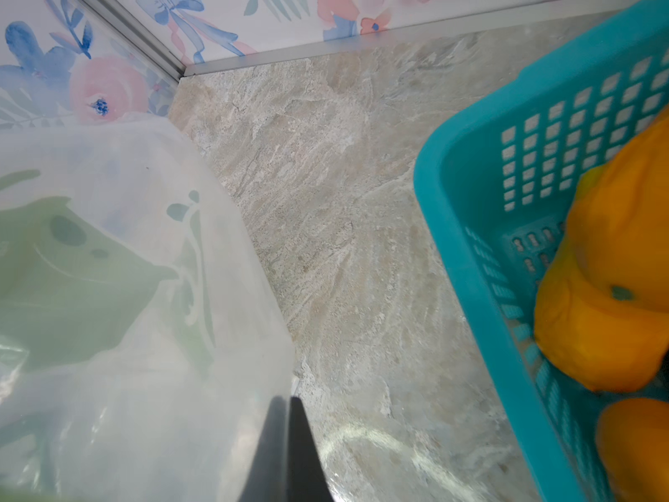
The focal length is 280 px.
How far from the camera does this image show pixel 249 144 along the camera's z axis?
0.384 m

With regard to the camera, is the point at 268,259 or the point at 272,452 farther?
the point at 268,259

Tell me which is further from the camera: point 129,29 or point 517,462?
point 129,29

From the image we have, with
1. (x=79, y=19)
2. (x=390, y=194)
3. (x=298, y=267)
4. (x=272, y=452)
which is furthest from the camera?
(x=79, y=19)

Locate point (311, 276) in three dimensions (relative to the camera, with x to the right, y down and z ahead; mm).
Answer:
(-27, 26, 300)

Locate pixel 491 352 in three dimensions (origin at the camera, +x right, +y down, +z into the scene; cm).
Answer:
(6.8, 4.2, 13.7)

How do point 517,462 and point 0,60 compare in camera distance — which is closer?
point 517,462

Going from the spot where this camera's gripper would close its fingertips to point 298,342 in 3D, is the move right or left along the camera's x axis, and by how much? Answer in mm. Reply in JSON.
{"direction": "left", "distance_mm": 25}

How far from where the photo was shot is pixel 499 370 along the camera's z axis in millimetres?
135

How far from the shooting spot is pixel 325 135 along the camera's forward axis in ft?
1.092

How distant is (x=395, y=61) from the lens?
1.043 ft

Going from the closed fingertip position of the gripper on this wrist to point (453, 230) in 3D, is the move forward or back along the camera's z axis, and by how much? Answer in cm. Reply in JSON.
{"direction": "forward", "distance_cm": 6.0}

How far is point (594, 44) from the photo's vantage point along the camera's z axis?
0.152 m

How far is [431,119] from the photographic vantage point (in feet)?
0.943

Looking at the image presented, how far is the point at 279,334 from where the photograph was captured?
300mm

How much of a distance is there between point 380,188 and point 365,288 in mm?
95

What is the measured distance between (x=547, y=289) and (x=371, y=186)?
0.530ft

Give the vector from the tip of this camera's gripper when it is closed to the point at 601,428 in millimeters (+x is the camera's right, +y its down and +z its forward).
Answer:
(138, 27, 60)

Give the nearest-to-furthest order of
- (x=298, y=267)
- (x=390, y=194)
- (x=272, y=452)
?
(x=272, y=452) < (x=390, y=194) < (x=298, y=267)

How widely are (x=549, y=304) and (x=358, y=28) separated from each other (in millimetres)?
346

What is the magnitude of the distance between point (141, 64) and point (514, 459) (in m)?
0.736

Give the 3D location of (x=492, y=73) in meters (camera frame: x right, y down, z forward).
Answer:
(0.137, -0.147, 0.276)

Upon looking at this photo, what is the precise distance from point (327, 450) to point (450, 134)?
0.835 ft

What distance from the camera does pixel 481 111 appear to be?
0.165m

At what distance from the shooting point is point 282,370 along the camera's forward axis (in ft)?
0.942

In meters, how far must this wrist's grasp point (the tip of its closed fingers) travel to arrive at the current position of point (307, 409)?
0.199

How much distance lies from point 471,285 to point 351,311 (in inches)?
5.66
